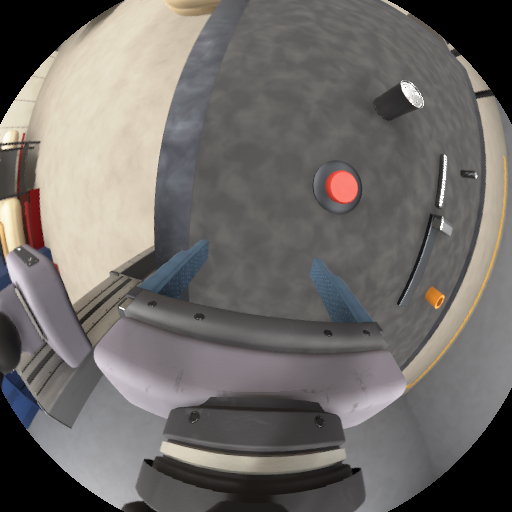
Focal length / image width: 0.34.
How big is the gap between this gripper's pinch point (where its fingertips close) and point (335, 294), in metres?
0.100

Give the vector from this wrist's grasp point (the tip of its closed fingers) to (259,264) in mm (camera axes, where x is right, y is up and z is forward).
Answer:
(0, -12, 99)

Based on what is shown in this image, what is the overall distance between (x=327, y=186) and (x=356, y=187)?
4.9 cm

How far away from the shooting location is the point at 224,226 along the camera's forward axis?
11.21 inches

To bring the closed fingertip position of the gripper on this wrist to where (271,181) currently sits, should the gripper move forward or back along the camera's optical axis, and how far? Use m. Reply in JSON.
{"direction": "forward", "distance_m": 0.047}

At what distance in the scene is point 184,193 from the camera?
270 mm

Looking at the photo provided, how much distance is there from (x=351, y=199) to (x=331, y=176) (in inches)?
1.89

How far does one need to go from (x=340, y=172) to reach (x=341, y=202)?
4.7cm

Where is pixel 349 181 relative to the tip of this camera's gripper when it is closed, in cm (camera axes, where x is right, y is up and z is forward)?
(13.8, 11.8, 1.6)

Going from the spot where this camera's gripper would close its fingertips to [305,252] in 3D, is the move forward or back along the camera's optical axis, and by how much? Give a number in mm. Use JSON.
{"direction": "forward", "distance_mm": 87}

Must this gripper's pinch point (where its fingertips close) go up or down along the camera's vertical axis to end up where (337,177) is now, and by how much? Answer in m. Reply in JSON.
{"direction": "up", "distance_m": 0.121}

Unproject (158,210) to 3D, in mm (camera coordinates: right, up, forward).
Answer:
(-182, 85, 281)

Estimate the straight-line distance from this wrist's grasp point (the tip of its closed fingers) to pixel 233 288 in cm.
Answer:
14.2

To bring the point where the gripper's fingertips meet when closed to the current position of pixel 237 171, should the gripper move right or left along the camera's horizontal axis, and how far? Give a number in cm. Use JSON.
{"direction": "left", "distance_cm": 3.5}

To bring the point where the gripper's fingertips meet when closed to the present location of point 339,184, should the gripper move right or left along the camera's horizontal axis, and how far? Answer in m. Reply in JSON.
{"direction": "right", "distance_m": 0.121}

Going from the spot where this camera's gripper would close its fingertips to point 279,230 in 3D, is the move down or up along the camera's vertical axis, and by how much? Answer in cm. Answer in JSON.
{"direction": "up", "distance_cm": 4.5}

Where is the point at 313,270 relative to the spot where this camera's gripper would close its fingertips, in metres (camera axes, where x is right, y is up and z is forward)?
(0.063, -0.015, -0.007)

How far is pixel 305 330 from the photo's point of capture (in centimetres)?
7.1

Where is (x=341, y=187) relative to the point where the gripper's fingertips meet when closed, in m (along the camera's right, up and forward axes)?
(0.124, 0.107, 0.020)

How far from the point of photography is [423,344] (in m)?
0.418
